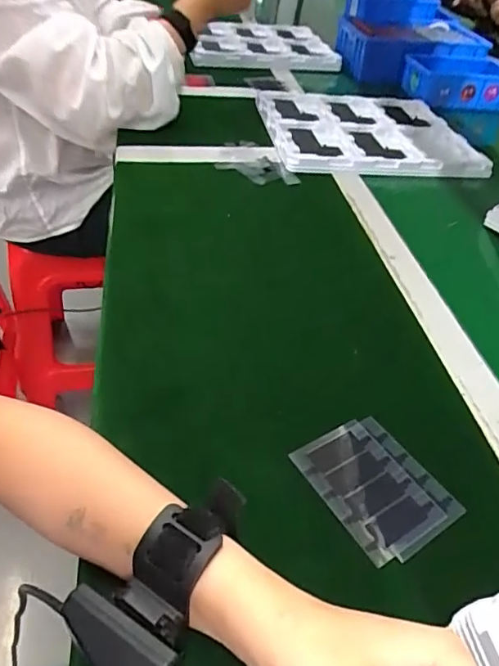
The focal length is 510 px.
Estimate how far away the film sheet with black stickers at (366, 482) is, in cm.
35.4
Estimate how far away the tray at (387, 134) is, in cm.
85.9
